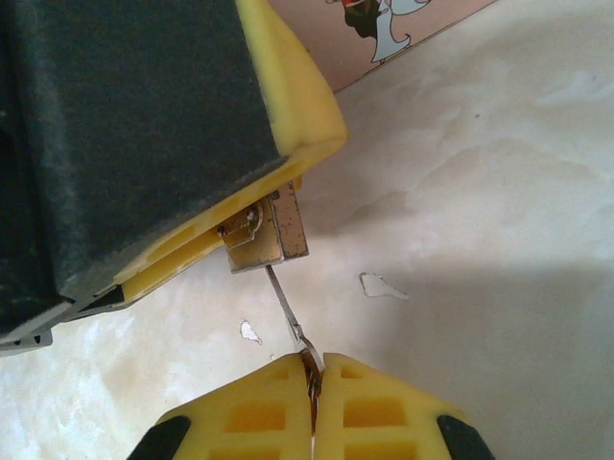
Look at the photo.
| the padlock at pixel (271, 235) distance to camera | 89 mm. |
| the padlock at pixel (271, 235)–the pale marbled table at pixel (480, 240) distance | 56 mm. |
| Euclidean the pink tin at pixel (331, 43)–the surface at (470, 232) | 76 mm. |
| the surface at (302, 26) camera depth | 115 mm. |
